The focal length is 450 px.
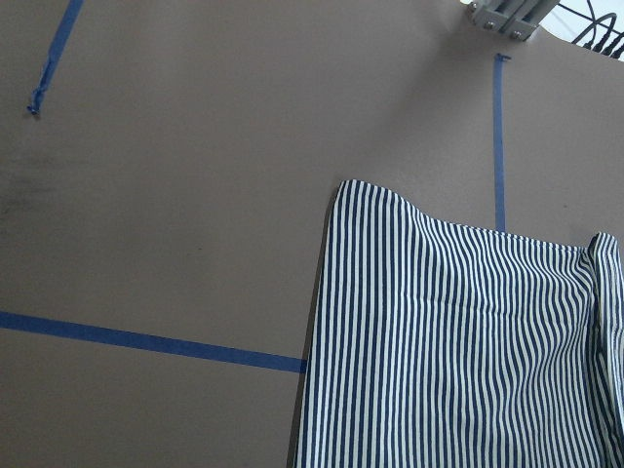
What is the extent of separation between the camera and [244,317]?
1.083 ft

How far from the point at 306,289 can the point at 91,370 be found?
0.515 feet

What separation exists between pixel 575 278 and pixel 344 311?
226 millimetres

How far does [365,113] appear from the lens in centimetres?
41.6

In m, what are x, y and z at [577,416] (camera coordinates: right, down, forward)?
(0.217, 0.148, 0.370)

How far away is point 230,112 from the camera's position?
0.381 m

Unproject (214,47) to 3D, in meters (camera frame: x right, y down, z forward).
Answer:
(-0.086, -0.166, 0.397)

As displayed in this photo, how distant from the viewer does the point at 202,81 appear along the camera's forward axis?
38.4cm

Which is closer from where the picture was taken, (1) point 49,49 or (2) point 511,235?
(1) point 49,49

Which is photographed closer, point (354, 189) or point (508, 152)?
point (354, 189)

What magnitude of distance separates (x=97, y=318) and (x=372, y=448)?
21.0cm

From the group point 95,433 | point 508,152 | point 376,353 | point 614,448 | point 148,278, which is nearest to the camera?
point 95,433

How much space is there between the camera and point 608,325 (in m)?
0.401

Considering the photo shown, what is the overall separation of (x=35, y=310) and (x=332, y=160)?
249 mm

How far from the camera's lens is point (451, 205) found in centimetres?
40.8

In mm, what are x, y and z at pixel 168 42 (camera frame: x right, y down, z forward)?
(-123, -166, 387)

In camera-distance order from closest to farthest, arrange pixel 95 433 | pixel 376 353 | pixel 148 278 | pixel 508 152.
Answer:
pixel 95 433, pixel 148 278, pixel 376 353, pixel 508 152

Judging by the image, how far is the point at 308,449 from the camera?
311 mm

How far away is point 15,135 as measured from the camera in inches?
13.02

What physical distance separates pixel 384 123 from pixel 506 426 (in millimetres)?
274

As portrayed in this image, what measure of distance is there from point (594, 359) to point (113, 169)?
425 mm

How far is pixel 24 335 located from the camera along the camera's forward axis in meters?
0.291
